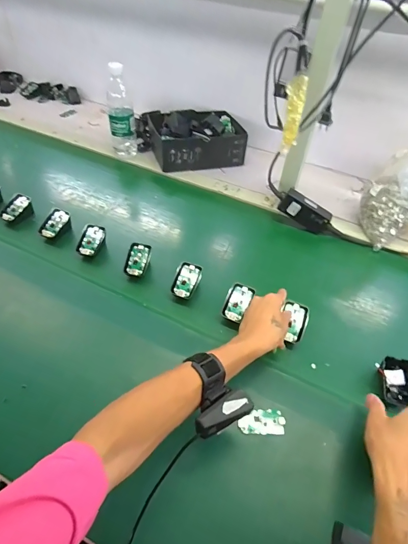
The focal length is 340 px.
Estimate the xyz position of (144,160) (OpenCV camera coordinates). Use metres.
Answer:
(-0.172, -0.322, 0.973)

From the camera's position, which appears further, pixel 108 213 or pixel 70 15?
pixel 70 15

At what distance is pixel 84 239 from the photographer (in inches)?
26.53

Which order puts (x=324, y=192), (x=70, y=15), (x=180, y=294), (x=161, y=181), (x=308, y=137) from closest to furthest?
1. (x=180, y=294)
2. (x=308, y=137)
3. (x=324, y=192)
4. (x=161, y=181)
5. (x=70, y=15)

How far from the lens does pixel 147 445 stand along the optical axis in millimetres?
348

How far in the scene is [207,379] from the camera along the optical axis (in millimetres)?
399

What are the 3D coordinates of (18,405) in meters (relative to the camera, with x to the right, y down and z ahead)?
(-0.277, 0.198, 0.503)

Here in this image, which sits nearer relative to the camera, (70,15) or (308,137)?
(308,137)

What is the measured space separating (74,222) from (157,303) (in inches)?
10.73

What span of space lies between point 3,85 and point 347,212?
1.30 metres

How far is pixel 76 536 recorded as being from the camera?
0.844 feet

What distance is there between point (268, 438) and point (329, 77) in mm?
613

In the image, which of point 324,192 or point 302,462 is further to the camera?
point 324,192

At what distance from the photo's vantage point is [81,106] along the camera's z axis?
47.32 inches

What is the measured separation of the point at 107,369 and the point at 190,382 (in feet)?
0.99

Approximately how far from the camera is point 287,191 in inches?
30.49

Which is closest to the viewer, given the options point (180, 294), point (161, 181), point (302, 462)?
point (302, 462)

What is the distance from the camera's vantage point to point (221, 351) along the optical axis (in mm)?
437

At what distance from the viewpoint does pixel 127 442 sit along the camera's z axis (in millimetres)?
327

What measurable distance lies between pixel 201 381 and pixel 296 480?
20.5cm

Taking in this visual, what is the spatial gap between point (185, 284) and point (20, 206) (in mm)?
421

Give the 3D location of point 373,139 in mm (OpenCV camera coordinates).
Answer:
(516, -402, 1023)

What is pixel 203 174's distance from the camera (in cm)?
92.4
